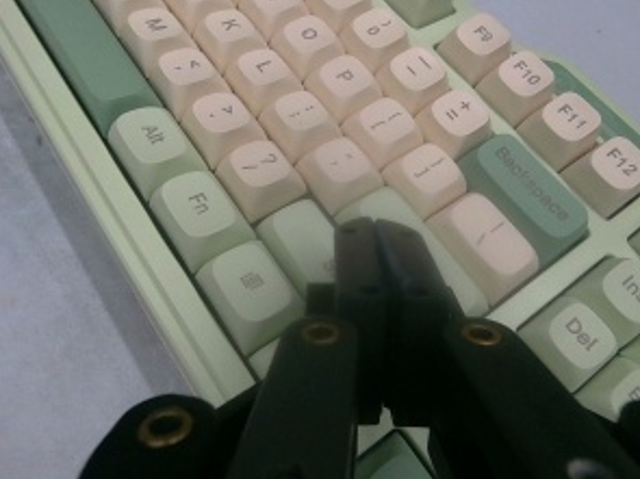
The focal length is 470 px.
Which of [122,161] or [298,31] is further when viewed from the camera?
[298,31]

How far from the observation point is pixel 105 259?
132 millimetres

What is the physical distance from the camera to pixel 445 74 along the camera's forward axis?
0.138 metres

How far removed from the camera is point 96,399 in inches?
4.53

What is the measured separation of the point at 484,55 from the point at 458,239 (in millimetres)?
63

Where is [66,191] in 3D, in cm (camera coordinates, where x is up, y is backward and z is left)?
(1.4, -14.1, 7.4)

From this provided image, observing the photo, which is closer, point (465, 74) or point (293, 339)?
point (293, 339)

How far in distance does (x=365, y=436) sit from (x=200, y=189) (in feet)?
0.222

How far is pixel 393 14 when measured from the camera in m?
0.146

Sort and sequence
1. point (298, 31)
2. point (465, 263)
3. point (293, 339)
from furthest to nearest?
point (298, 31)
point (465, 263)
point (293, 339)

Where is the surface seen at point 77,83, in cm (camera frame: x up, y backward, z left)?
(4.2, -13.0, 6.6)

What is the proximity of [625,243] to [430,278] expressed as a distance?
0.080 m

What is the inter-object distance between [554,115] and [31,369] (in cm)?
15.4

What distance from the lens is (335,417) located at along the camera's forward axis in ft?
0.186

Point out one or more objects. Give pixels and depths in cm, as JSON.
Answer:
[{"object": "big green Backspace key", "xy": [526, 198], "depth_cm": 12.1}, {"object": "Del key", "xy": [580, 337], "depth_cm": 10.7}]

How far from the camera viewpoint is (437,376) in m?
0.075

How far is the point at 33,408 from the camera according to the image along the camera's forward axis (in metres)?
0.112

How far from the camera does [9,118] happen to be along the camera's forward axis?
15.0cm
